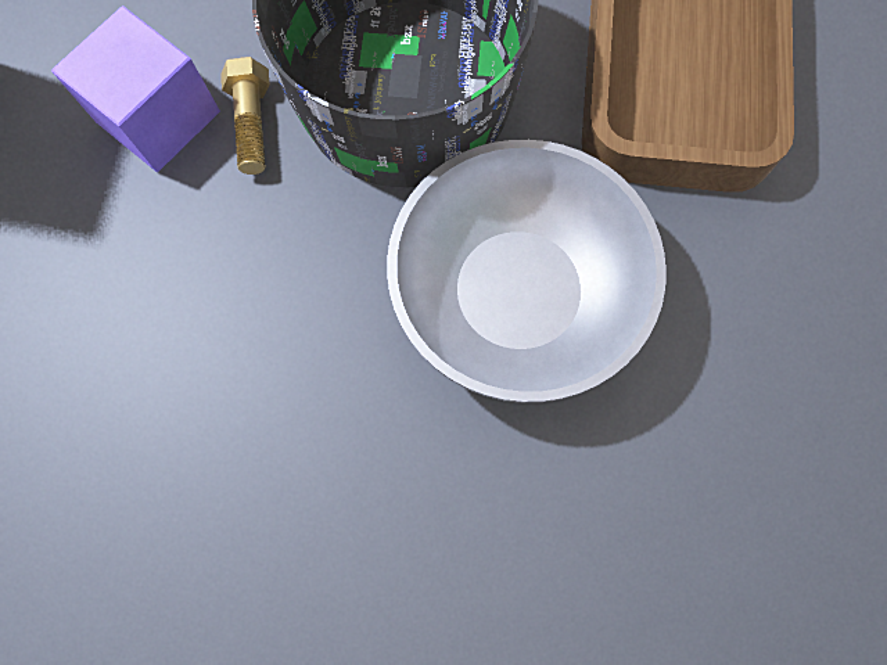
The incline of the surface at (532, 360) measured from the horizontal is 33 degrees.
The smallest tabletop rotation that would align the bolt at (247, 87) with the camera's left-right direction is 82 degrees.
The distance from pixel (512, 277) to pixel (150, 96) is 16 centimetres.
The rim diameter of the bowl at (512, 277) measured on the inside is 10 centimetres.
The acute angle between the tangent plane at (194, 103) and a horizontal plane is 90 degrees.
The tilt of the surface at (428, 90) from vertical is 90 degrees.
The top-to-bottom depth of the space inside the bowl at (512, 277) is 3 centimetres.
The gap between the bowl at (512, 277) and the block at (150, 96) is 11 centimetres.
